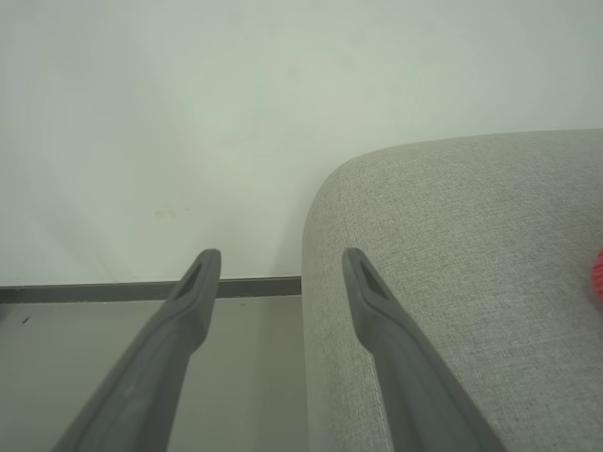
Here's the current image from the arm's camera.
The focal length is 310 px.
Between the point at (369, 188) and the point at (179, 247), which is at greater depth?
the point at (179, 247)
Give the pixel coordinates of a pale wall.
(142, 125)
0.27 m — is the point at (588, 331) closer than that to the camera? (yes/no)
yes
